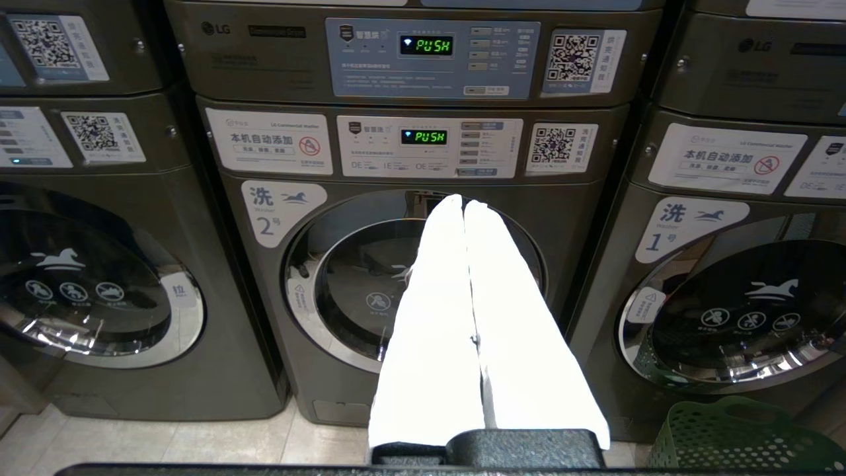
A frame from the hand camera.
If this image were projected onto a see-through screen, is the green laundry basket @ (735,434) on the left or right for viewers behind the screen? left
Swinging the camera to the left, is the green laundry basket @ (735,434) lost from view earlier or later than the middle of the current shot? earlier
